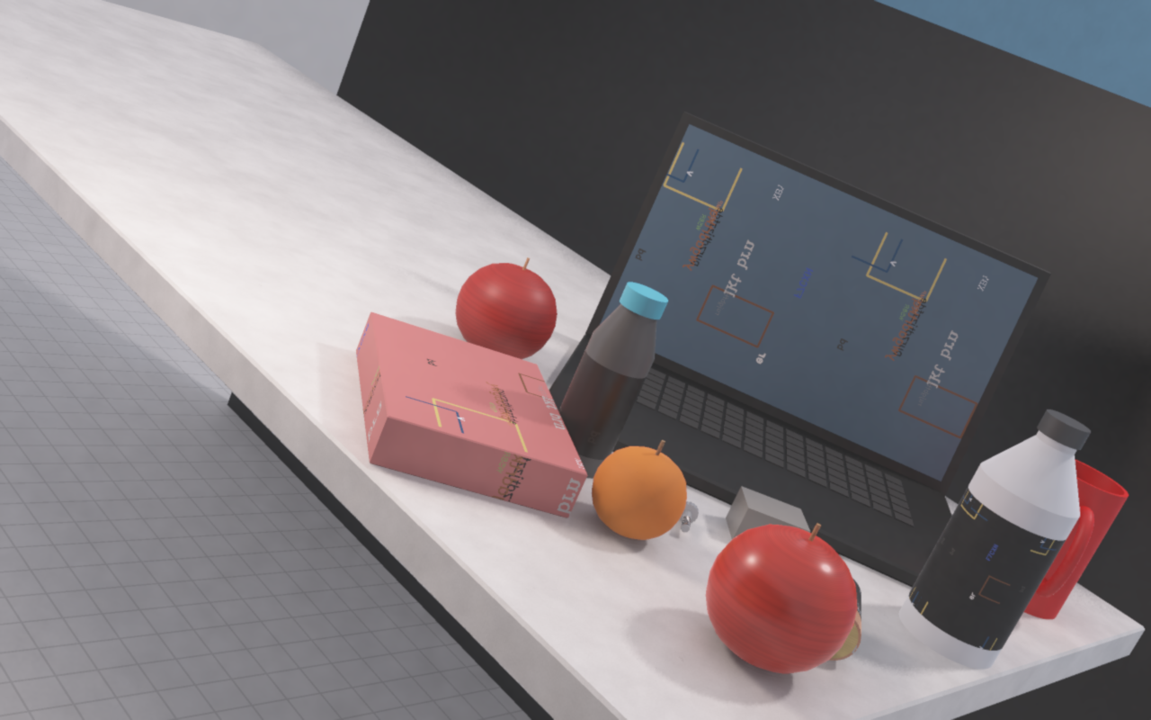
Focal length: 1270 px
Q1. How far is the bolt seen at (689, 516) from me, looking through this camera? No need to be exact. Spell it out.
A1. eighty-six centimetres

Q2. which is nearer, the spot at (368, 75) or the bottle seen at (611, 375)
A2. the bottle seen at (611, 375)

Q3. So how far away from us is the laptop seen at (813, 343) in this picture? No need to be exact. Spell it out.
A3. one hundred fifteen centimetres

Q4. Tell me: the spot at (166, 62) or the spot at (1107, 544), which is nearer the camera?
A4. the spot at (1107, 544)

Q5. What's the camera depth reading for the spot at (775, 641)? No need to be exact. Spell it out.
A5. sixty-eight centimetres

